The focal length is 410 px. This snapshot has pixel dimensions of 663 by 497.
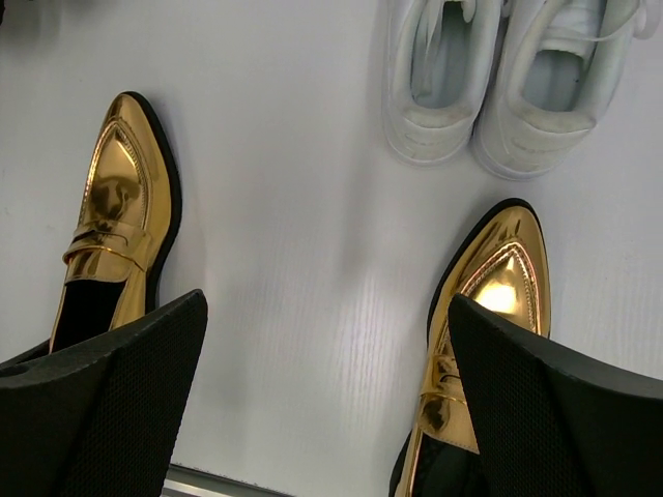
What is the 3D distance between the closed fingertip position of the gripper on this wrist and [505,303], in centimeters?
20.2

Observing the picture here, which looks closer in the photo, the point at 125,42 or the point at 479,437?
the point at 479,437

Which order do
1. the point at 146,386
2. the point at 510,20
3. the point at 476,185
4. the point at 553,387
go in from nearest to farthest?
1. the point at 553,387
2. the point at 146,386
3. the point at 510,20
4. the point at 476,185

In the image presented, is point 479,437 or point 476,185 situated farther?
point 476,185

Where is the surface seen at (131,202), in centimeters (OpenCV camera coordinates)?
(-17.7, -4.0, 35.3)

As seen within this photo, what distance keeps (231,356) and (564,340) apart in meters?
0.295

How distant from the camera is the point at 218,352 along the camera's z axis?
1.288 feet

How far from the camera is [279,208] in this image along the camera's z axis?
0.378 meters

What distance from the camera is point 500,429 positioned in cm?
10.1

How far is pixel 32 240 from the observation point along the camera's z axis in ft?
1.415

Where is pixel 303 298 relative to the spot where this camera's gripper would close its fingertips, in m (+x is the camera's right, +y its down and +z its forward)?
(-0.025, 0.029, 0.226)

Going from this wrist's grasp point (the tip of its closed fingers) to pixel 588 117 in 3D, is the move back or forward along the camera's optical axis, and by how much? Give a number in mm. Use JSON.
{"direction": "forward", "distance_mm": 78}

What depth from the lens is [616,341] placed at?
0.324m

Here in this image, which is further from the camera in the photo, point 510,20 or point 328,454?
point 328,454

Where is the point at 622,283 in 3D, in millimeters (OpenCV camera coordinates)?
(232, 28, 323)

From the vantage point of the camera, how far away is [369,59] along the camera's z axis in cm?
36.0

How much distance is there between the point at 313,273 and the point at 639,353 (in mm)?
275

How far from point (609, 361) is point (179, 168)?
41.8 centimetres

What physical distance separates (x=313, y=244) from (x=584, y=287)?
0.230m

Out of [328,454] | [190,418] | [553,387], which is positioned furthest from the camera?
[190,418]

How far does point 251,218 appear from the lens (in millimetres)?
383

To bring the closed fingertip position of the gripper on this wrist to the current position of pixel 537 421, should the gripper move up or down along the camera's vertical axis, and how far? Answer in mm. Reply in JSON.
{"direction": "down", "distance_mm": 18}

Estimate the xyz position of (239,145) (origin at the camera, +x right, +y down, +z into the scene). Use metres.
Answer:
(-0.088, -0.097, 0.384)

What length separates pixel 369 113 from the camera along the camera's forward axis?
360 mm

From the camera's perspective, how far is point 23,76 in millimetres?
430

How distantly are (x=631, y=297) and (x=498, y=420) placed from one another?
0.968 ft

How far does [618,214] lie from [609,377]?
0.311 m
